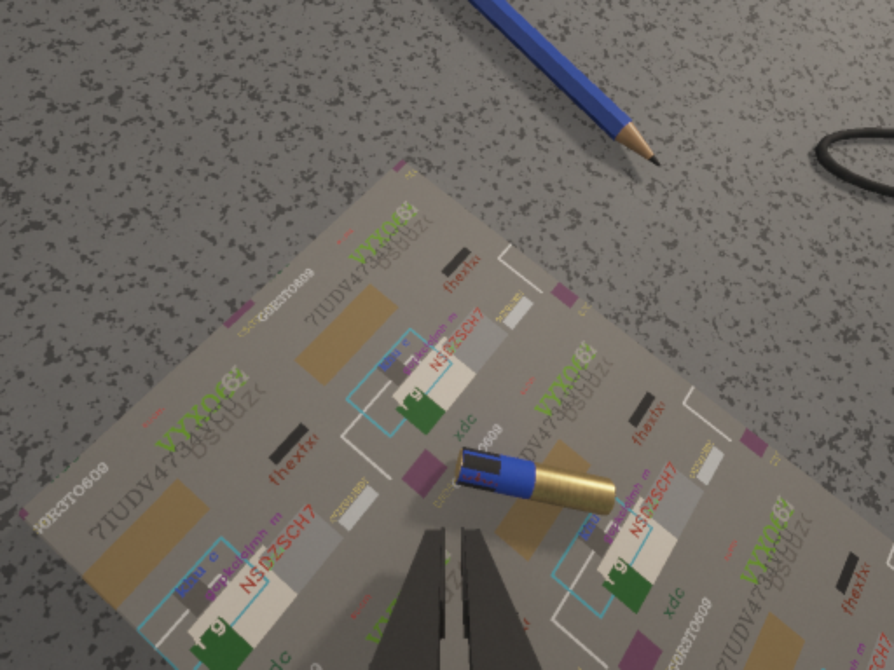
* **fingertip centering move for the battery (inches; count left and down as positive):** -0.9, -0.5
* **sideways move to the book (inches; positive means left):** +1.0
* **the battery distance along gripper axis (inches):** 0.3
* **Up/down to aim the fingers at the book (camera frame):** up
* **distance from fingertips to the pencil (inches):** 7.5
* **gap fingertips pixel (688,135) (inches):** 7.9
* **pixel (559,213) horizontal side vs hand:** right
